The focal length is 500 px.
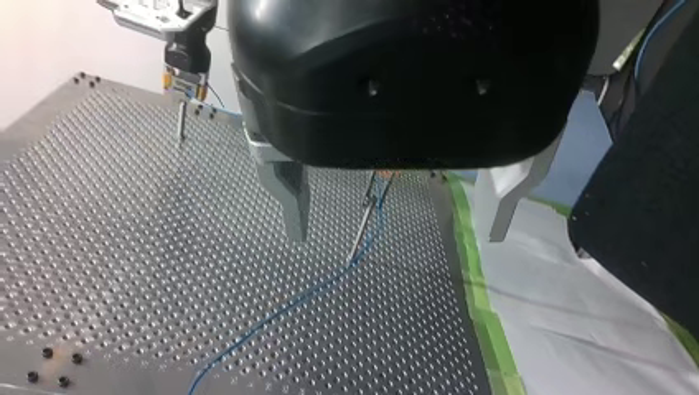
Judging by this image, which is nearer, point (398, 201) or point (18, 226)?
point (18, 226)

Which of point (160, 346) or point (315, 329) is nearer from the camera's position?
point (160, 346)

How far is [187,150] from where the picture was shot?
92.9 cm

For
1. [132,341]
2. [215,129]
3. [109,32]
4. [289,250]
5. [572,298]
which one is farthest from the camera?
[109,32]

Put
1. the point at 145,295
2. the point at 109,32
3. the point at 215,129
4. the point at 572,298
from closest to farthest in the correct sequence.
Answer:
the point at 145,295, the point at 572,298, the point at 215,129, the point at 109,32

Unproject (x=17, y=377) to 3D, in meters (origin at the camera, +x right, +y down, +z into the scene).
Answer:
(-0.340, 0.166, 0.503)

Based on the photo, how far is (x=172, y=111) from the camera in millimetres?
1029

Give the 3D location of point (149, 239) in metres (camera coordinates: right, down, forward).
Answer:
(-0.293, 0.038, 0.716)

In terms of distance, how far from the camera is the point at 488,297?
83.9 centimetres

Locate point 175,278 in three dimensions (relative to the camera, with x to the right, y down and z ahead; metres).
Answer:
(-0.239, 0.088, 0.670)

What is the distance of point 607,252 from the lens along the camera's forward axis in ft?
3.457

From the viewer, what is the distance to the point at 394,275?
0.811 meters

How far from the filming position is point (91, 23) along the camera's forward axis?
1.423 meters

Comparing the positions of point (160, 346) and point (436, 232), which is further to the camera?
point (436, 232)

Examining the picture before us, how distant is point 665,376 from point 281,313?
628 millimetres

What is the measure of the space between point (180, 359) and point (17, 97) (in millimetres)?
1393

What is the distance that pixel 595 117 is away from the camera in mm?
1485

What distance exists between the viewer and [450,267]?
871 millimetres

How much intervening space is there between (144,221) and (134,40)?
93.5 cm

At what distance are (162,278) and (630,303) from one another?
0.841 meters

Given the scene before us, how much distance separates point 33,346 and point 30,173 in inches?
13.01

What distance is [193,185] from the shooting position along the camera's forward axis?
851 millimetres

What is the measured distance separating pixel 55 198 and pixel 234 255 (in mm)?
269
